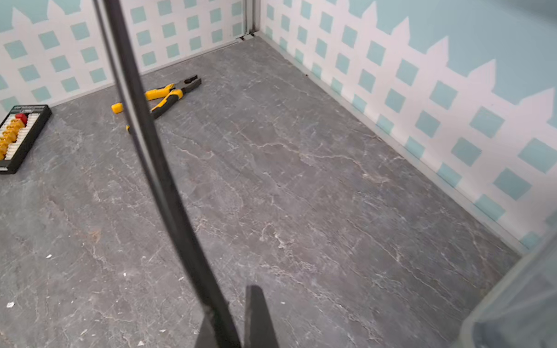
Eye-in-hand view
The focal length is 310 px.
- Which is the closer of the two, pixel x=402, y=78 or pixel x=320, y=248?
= pixel x=320, y=248
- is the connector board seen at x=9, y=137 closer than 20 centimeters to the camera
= no
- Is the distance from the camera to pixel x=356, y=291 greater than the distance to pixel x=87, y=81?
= no
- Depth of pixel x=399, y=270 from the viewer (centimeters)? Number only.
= 40.2
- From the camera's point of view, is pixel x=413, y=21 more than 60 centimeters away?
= no
